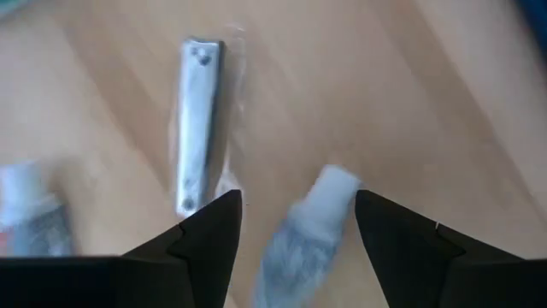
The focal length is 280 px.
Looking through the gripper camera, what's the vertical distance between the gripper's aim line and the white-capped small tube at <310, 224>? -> Down 1.2 cm
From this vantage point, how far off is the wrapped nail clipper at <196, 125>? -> Approx. 12.1 cm
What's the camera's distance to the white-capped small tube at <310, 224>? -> Approx. 11.7 cm
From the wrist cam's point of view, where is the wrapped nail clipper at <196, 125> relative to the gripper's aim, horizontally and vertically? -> Left 4.5 cm and up 2.7 cm
